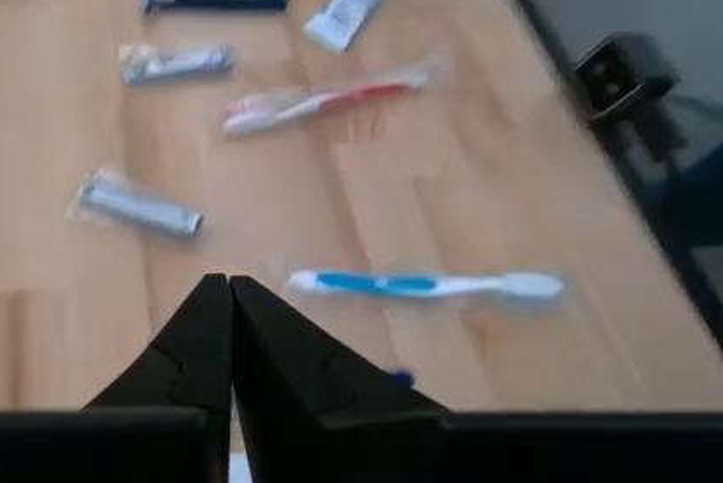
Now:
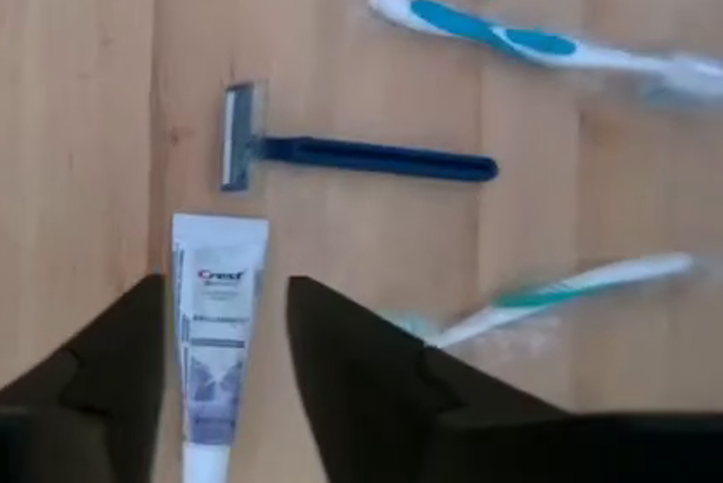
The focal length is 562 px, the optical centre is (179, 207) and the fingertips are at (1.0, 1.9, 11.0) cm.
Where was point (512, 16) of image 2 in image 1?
[390, 271]
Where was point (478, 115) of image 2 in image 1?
[389, 338]
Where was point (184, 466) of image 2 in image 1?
out of view
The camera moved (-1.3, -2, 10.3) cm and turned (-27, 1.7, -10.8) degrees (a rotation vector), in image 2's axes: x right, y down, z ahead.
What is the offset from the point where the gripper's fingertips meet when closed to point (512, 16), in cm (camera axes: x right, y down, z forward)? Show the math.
Same point in image 1: (390, 271)
Lens distortion: small
Without the rotation = (390, 271) rotated by (27, -1.7, 10.8) degrees = (389, 39)
Shift in x = 389 - 512 = -123 px
Pixels from centre = 389 - 179 = 210 px
Depth = (focal length * move right - pixels from centre * move ahead) / shift = (562 * (-1.3) - 210 * 10.3) / (-123) = (-730.6 - 2163) / (-123) = -2893.6 / (-123) = 23.5 cm
Right of the camera ~ 14.1 cm
Down from the camera ~ -8.1 cm
Offset = (right, down, depth) - fingertips = (14.1, -8.1, 23.5) - (1.0, 1.9, 11.0) = (13.1, -10.0, 12.5) cm
Between the fingers? no
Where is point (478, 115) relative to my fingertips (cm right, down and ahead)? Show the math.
Same point in image 1: (389, 338)
Lens distortion: small
Without the rotation = (389, 338) rotated by (27, -1.7, 10.8) degrees = (365, 105)
Shift in x = 365 - 478 = -113 px
Pixels from centre = 365 - 179 = 186 px
Depth = (focal length * move right - pixels from centre * move ahead) / shift = (562 * (-1.3) - 186 * 10.3) / (-113) = (-730.6 - 1915.8) / (-113) = -2646.4 / (-113) = 23.4 cm
Right of the camera = (x - centre x) * depth / focal length = (478 - 179) * 23.4 / 562 = 12.4 cm
Down from the camera = (y - centre y) * depth / focal length = (115 - 207) * 23.4 / 562 = -3.8 cm
Offset = (right, down, depth) - fingertips = (12.4, -3.8, 23.4) - (1.0, 1.9, 11.0) = (11.4, -5.7, 12.4) cm
Between the fingers? no
